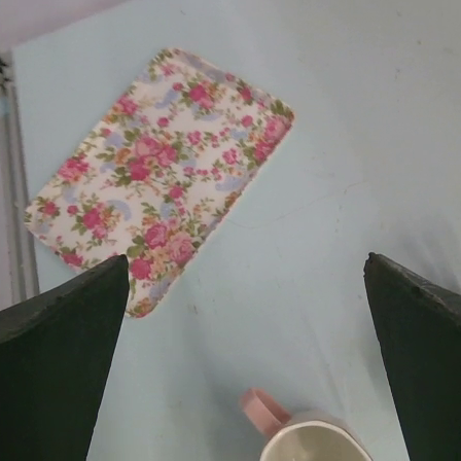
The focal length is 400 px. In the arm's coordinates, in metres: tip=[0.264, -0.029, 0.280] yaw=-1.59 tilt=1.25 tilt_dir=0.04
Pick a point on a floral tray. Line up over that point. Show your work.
Floral tray: at (161, 163)
Going straight down, the gripper lands at: (299, 330)
Gap right in the picture: about -0.157 m
Gap up in the picture: about 0.197 m
Picture right, in the arm's axes = (cos(yaw), sin(yaw)) = (cos(-1.59), sin(-1.59)) = (-0.019, -1.000)
Picture up, in the arm's axes = (-sin(yaw), cos(yaw)) = (1.000, -0.019)
Move = gap right * picture right + gap up * picture up = -0.157 * (-0.019, -1.000) + 0.197 * (1.000, -0.019) = (0.200, 0.153) m
New position = tip + move = (0.264, -0.029) + (0.200, 0.153) = (0.464, 0.124) m
Length of the move = sqrt(0.200^2 + 0.153^2) = 0.252 m
Already lined up (within 0.02 m)? 0.252 >= 0.02, so no
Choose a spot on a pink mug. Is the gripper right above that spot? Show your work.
Pink mug: at (315, 444)
Going straight down, the gripper lands at: (299, 330)
Gap right in the picture: about 0.011 m
Gap up in the picture: about -0.097 m
Picture right, in the arm's axes = (cos(yaw), sin(yaw)) = (cos(-1.59), sin(-1.59)) = (-0.019, -1.000)
Picture up, in the arm's axes = (-sin(yaw), cos(yaw)) = (1.000, -0.019)
Move = gap right * picture right + gap up * picture up = 0.011 * (-0.019, -1.000) + (-0.097) * (1.000, -0.019) = (-0.097, -0.009) m
New position = tip + move = (0.264, -0.029) + (-0.097, -0.009) = (0.167, -0.038) m
Length of the move = sqrt((-0.097)^2 + (-0.009)^2) = 0.097 m
Lined up (within 0.02 m)? 0.097 >= 0.02, so no
